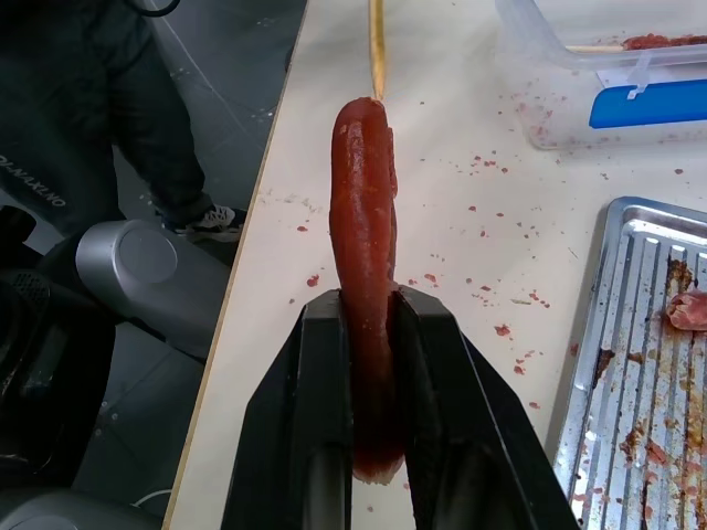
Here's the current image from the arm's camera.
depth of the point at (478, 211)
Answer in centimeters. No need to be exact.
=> Somewhere near 25 cm.
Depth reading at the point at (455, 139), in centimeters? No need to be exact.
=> The depth is 28 cm.
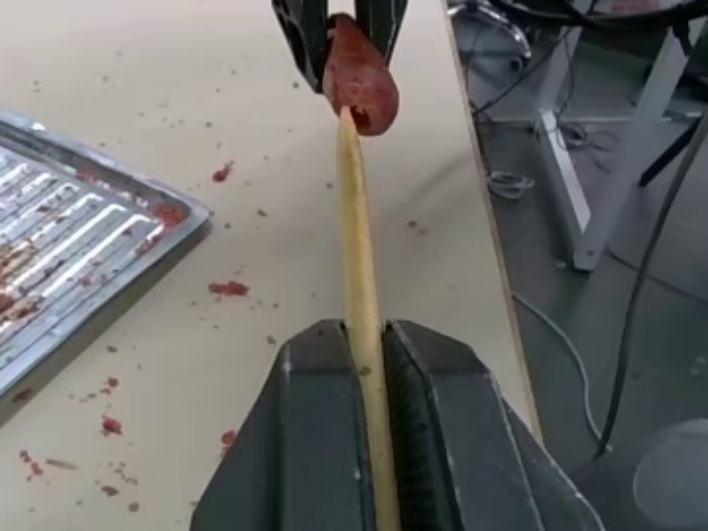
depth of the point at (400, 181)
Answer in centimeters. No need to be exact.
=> Somewhere near 40 cm.
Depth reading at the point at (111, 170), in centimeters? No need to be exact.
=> The depth is 35 cm.
